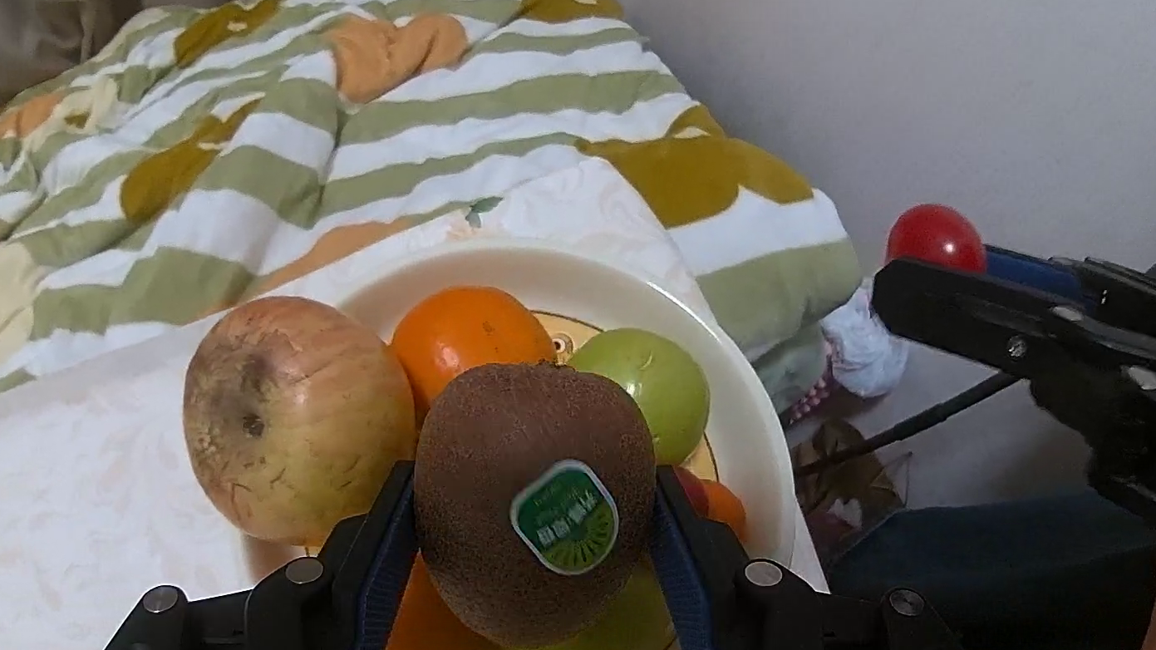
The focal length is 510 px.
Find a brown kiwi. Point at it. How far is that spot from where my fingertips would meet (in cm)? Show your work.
Where the fingertips would meet: at (535, 475), depth ~ 13.1 cm
Brown kiwi: at (536, 503), depth ~ 8.6 cm
Ahead = object depth - fingertip depth = 8.6 - 13.1 = -4.5 cm
Right of the fingertips ~ 0.0 cm
Down from the fingertips ~ -0.7 cm
Straight-line distance = sqrt(ahead**2 + right**2 + down**2) = sqrt((-4.5)**2 + 0.0**2 + (-0.7)**2) = 4.6 cm
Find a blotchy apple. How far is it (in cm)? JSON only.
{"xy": [296, 406], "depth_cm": 11.2}
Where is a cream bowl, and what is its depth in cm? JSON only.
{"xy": [736, 406], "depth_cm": 18.6}
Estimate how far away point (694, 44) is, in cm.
80.2
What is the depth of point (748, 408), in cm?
18.2
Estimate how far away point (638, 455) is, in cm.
10.0
